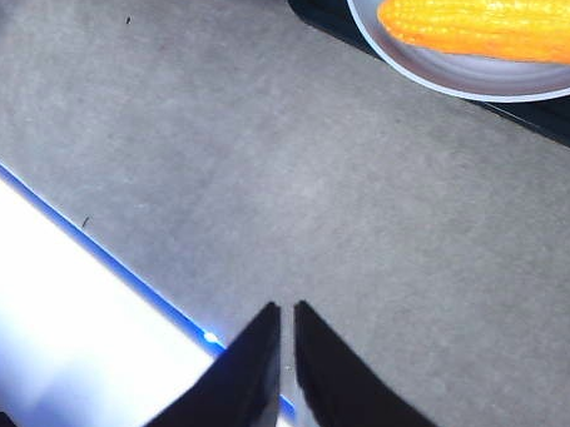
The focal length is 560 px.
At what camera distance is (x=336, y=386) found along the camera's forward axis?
0.085 m

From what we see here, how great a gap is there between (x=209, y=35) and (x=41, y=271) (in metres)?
0.214

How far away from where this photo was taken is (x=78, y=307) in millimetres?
406

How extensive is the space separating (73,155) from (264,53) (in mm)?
171

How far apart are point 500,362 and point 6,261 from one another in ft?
1.168

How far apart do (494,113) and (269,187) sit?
0.142 metres

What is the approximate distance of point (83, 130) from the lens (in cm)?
43.4

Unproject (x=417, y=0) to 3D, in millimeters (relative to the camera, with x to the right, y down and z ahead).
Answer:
(73, -118, 307)

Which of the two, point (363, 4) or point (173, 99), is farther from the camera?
point (173, 99)

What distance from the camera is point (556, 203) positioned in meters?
0.300

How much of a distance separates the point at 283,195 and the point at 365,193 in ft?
0.175

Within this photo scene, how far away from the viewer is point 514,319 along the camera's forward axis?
300 mm

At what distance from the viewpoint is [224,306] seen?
14.34 inches

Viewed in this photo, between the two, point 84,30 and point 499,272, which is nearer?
point 499,272

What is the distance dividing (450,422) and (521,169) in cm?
14.0

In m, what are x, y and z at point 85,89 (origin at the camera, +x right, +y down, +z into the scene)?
(-0.157, -0.098, 0.440)

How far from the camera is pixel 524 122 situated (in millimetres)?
307

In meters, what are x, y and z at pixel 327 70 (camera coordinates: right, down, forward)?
(0.028, -0.093, 0.364)

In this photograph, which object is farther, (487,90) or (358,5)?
(358,5)

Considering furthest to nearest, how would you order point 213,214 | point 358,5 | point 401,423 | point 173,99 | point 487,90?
point 173,99
point 213,214
point 358,5
point 487,90
point 401,423

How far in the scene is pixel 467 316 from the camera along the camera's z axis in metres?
0.309

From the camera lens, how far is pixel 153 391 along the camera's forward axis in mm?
373

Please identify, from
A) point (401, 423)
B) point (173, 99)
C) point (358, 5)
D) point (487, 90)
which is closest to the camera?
point (401, 423)
